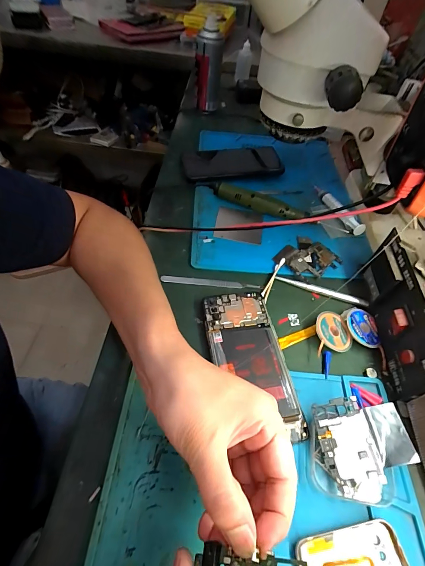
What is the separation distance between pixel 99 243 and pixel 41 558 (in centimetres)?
25.1

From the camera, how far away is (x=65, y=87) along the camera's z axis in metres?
1.09

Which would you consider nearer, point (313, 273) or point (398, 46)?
point (313, 273)

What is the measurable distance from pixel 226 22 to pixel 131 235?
0.76 m

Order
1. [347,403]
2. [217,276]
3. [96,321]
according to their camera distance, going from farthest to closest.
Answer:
[96,321] → [217,276] → [347,403]

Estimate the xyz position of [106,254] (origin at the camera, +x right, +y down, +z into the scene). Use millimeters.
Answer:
(-105, -29, 301)

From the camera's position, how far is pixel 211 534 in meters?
0.18

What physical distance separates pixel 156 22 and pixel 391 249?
0.98 meters

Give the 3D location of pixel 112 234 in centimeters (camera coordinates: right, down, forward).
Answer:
(-10.5, -5.0, 31.6)

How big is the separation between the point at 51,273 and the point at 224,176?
0.95 m

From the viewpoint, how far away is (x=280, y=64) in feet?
1.03

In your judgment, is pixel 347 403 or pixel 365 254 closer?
pixel 347 403

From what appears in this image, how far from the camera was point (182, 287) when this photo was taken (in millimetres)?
357

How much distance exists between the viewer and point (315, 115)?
33.8cm

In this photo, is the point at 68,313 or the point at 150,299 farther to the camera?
the point at 68,313

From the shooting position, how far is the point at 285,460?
185mm

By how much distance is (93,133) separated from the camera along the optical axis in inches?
39.51

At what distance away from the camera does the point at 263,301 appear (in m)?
0.35

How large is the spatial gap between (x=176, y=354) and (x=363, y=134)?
33.5 cm

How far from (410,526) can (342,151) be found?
1.915ft

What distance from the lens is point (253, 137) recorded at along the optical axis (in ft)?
1.97

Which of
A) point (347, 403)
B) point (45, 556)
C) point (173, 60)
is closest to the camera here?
point (45, 556)

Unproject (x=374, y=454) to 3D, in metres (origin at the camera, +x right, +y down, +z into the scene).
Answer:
(0.132, 0.139, 0.246)
